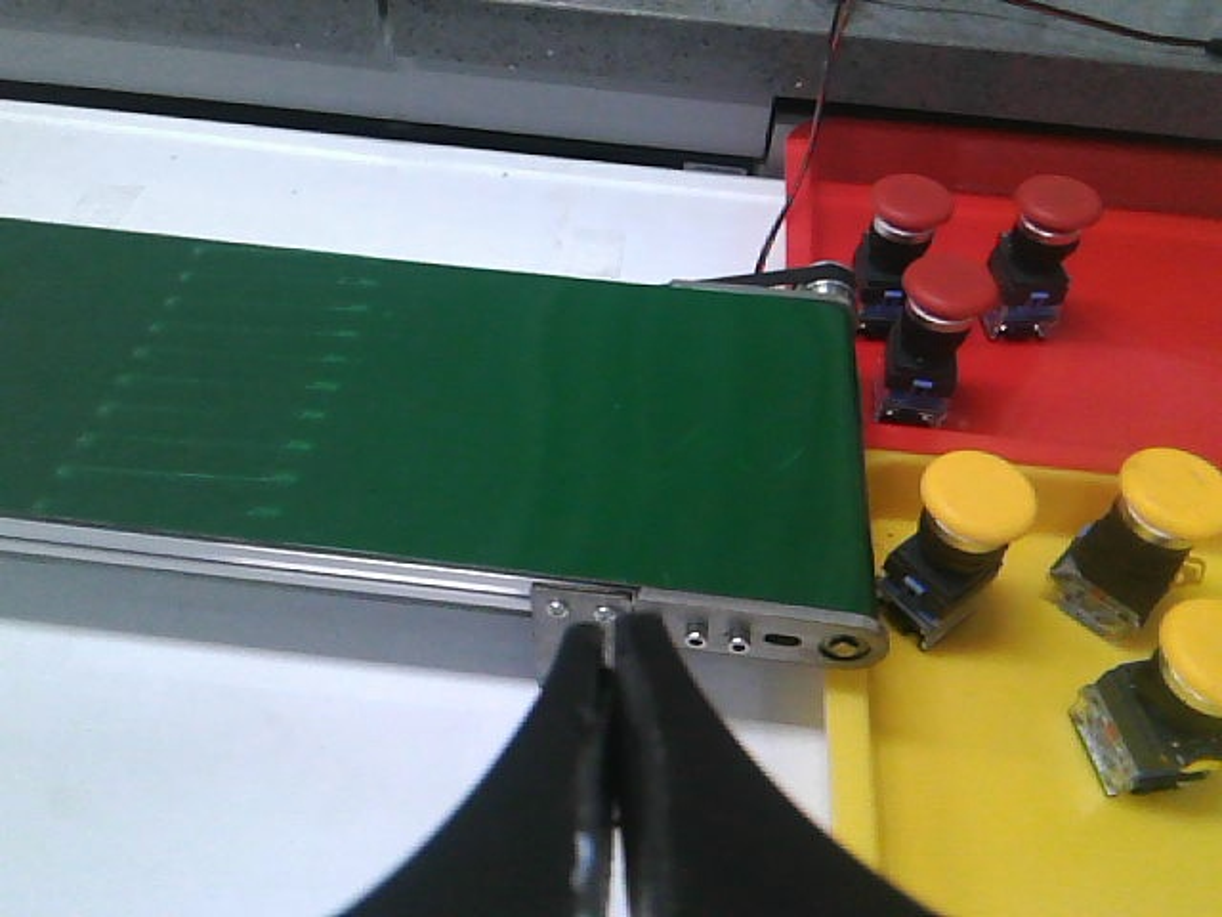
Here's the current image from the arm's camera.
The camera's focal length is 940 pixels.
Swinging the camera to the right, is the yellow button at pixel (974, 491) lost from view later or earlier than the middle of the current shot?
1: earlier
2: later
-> 2
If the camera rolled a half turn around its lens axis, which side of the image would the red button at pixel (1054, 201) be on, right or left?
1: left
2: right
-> 1
